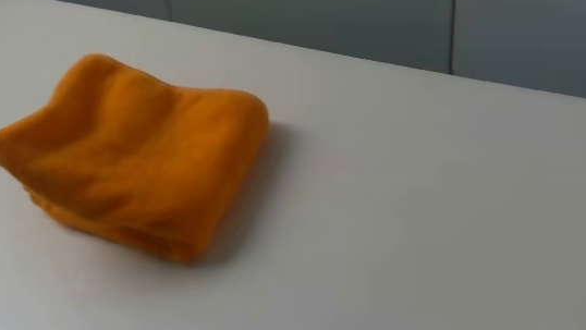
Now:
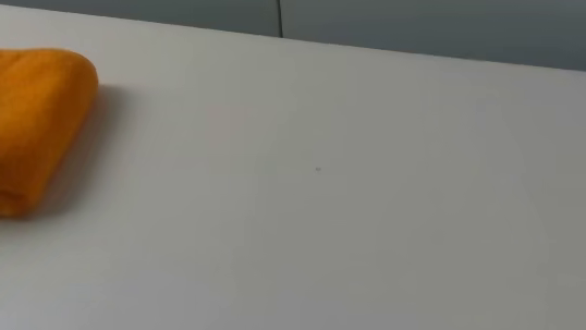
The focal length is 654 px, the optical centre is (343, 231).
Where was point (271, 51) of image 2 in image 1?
[441, 93]
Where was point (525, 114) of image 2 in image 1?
out of view
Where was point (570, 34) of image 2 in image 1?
out of view
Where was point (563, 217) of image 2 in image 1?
out of view
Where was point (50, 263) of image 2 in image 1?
[212, 316]
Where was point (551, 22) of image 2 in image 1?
out of view
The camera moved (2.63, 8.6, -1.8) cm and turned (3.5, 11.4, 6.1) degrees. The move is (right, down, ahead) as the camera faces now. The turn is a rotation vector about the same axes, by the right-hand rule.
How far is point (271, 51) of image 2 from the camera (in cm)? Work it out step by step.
Same point in image 1: (441, 93)
Lens distortion: small
Without the rotation = (441, 93) rotated by (-3.5, -11.4, -6.1) degrees = (297, 133)
Disparity in y = 133 − 51 = 82 px
Pixels from centre = 133 − 231 = -98 px
Depth = (focal length × move down − pixels from centre × move ahead) / disparity = (654 × 8.6 − (-98) × (-1.8)) / 82 = (5624.4 − 176.4) / 82 = 5448 / 82 = 66.4 cm
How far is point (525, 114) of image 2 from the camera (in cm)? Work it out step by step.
Same point in image 1: out of view, so can't triangulate
Depth by eye ≈ 59.6 cm
